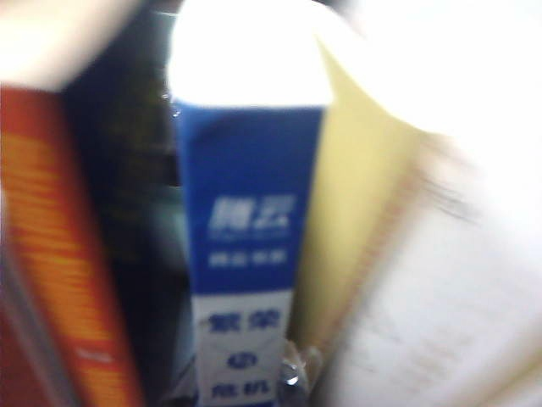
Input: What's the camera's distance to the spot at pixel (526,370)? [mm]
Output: 117
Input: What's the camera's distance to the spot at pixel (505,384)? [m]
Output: 0.122
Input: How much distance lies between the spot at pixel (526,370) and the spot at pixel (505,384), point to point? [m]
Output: 0.009
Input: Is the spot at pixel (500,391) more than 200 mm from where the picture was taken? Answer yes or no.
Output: No.
